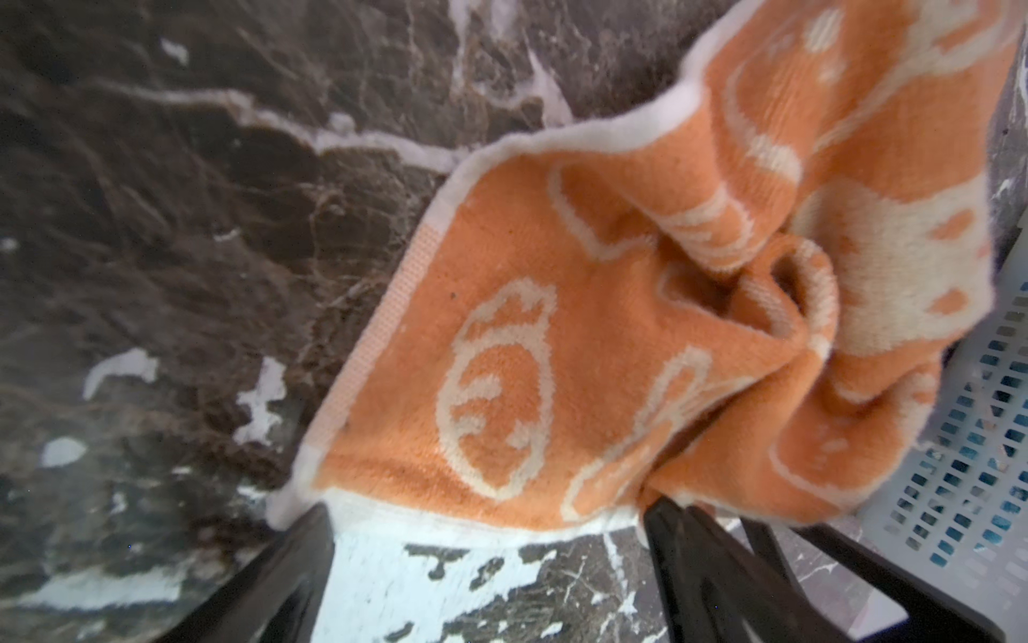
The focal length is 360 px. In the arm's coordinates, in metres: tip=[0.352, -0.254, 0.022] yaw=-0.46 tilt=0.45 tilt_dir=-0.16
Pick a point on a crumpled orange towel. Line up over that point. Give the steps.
Crumpled orange towel: pixel (556, 334)
Spot straight below the gripper: (473, 484)
Gap right in the image ≈ 0.027 m
Gap up in the image ≈ 0.041 m
Image right, in the arm's axes = (cos(yaw), sin(yaw)) = (cos(-0.46), sin(-0.46)) = (0.896, -0.444)
Image up, in the arm's axes = (-sin(yaw), cos(yaw)) = (0.444, 0.896)
Move = gap right × image right + gap up × image up = 0.027 × (0.896, -0.444) + 0.041 × (0.444, 0.896) = (0.042, 0.025) m
Goal = tip + move = (0.352, -0.254) + (0.042, 0.025) = (0.394, -0.229) m
Length of the move = √(0.042² + 0.025²) = 0.049 m
Lined up before moving (within 0.02 m)? 0.049 ≥ 0.02, so no
